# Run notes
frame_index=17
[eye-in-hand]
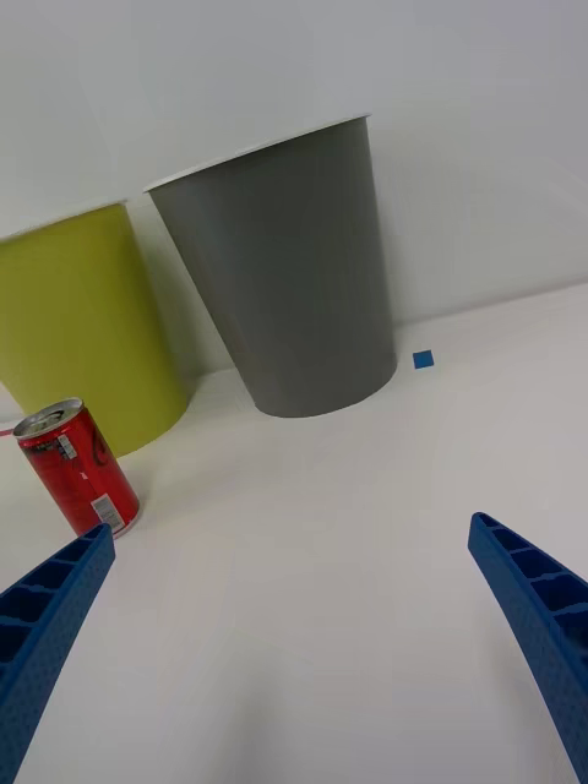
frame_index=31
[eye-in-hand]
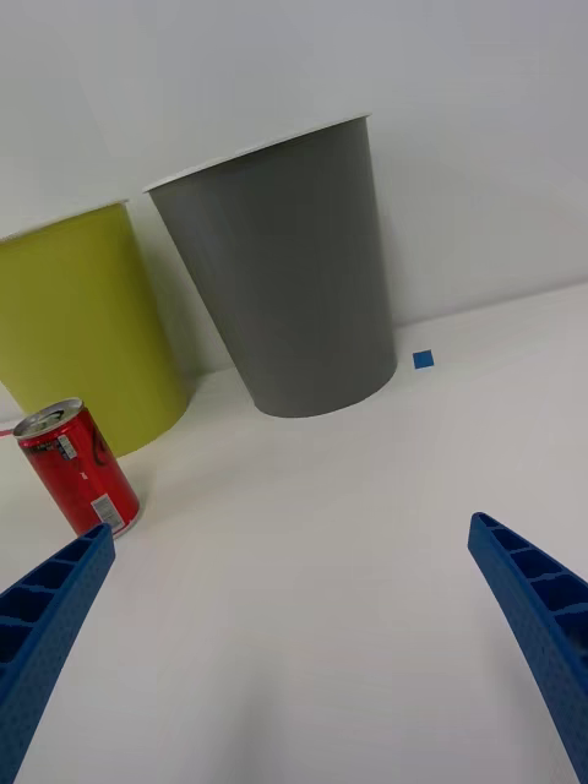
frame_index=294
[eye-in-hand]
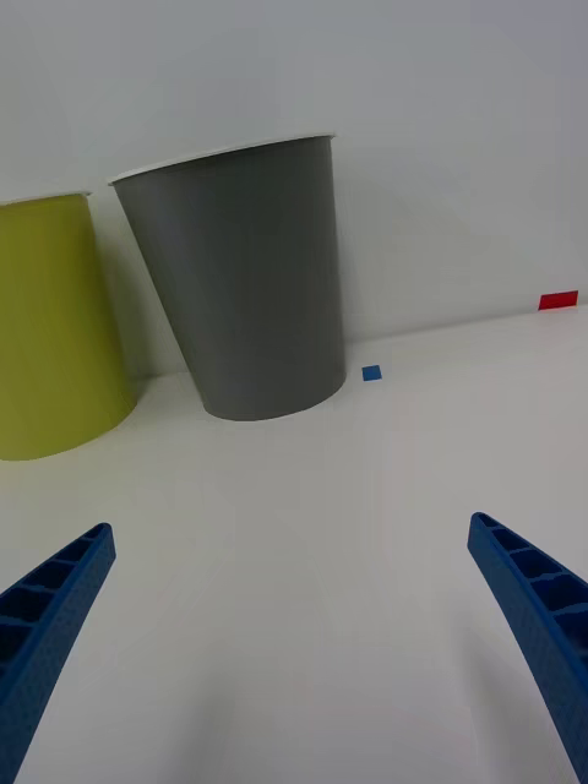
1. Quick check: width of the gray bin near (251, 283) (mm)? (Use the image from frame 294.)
169 millimetres
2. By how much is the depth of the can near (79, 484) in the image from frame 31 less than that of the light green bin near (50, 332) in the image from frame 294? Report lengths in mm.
95 millimetres
